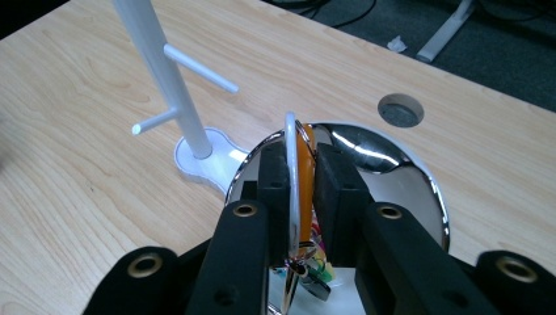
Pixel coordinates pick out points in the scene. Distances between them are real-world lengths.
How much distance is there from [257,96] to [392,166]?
22.0 centimetres

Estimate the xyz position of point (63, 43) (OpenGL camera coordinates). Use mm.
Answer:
(-316, 167, -418)

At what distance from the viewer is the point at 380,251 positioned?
0.205 ft

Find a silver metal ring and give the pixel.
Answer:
[290, 163]

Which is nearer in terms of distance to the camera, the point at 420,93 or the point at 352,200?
the point at 352,200

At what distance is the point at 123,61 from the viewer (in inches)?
15.29

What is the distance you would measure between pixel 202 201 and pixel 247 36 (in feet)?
0.81

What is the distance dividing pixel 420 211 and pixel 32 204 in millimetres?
353

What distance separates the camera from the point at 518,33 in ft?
4.16

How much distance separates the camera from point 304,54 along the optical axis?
14.59 inches

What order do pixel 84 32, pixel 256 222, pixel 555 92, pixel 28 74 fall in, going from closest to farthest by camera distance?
1. pixel 256 222
2. pixel 28 74
3. pixel 84 32
4. pixel 555 92

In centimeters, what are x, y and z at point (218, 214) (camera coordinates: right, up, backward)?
(-5.5, -5.4, -26.7)

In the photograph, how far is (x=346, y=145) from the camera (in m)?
0.16

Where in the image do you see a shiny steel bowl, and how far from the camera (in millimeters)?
(394, 158), 154 millimeters

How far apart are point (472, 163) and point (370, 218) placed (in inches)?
10.46

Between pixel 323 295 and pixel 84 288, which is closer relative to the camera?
pixel 323 295

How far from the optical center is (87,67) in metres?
0.39

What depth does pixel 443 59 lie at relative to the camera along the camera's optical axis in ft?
4.03

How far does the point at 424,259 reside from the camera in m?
0.06
